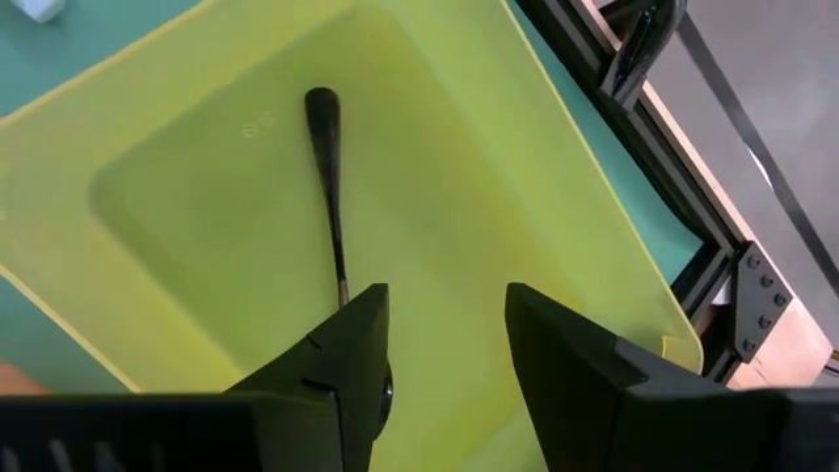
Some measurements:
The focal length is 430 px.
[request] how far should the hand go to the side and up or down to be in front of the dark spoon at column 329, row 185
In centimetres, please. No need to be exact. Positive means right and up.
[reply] -5, 1
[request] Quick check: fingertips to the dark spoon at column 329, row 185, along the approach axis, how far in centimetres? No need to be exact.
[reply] 11
